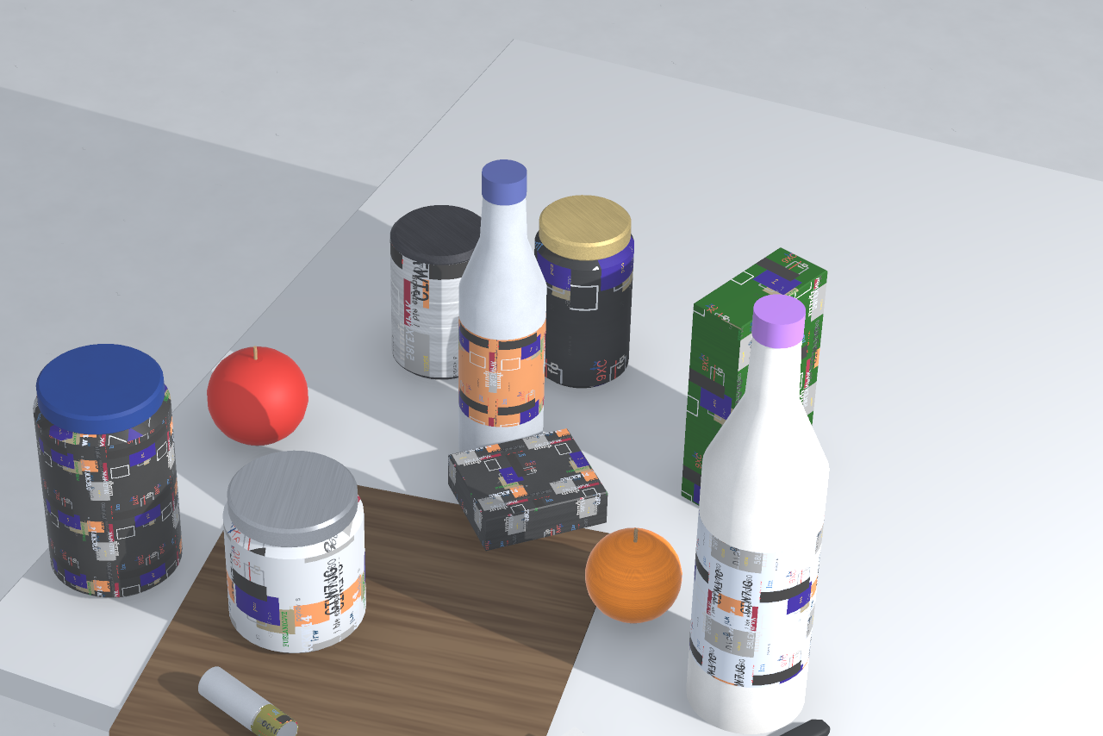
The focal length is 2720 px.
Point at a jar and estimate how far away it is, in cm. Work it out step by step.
Position in the image: (295, 552)
Edges: (289, 450), (301, 653)
Apparent size = sqrt((301 - 289)**2 + (653 - 450)**2) = 203 px
Real size ~ 13.0 cm
Depth = focal length * real size / apparent size = 2720 * 13.0 / 203 = 174.2 cm
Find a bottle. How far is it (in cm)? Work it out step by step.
Position in the image: (501, 320)
Edges: (458, 305), (545, 305)
Apparent size = 545 - 458 = 87 px
Real size ~ 5.9 cm
Depth = focal length * real size / apparent size = 2720 * 5.9 / 87 = 184.5 cm
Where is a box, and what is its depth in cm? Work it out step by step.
Position in the image: (526, 489)
Edges: (459, 504), (595, 472)
Apparent size = sqrt((595 - 459)**2 + (504 - 472)**2) = 140 px
Real size ~ 9.6 cm
Depth = focal length * real size / apparent size = 2720 * 9.6 / 140 = 186.5 cm
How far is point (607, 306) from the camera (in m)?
1.946
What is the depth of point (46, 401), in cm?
171.7
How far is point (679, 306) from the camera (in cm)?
207.8
